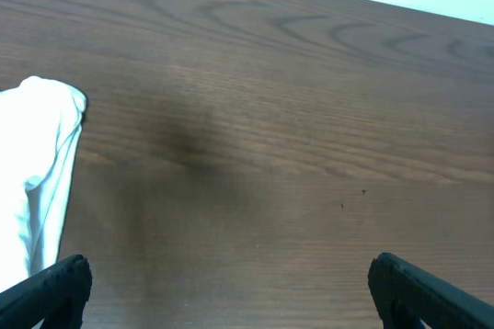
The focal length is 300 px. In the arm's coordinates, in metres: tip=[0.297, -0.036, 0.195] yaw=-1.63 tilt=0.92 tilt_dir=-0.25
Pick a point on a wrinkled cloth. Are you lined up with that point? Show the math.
Wrinkled cloth: pixel (6, 131)
Going straight down, the gripper lands at: (176, 292)
Gap right in the picture ≈ -0.165 m
Gap up in the picture ≈ 0.127 m
Picture right, in the arm's axes = (cos(yaw), sin(yaw)) = (cos(-1.63), sin(-1.63)) = (-0.059, -0.998)
Picture up, in the arm's axes = (-sin(yaw), cos(yaw)) = (0.998, -0.059)
Move = gap right · picture right + gap up · picture up = -0.165 · (-0.059, -0.998) + 0.127 · (0.998, -0.059) = (0.136, 0.157) m
Target = tip + move = (0.297, -0.036) + (0.136, 0.157) = (0.433, 0.121) m
Length of the move = √(0.136² + 0.157²) = 0.208 m
Lined up (within 0.02 m)? 0.208 ≥ 0.02, so no
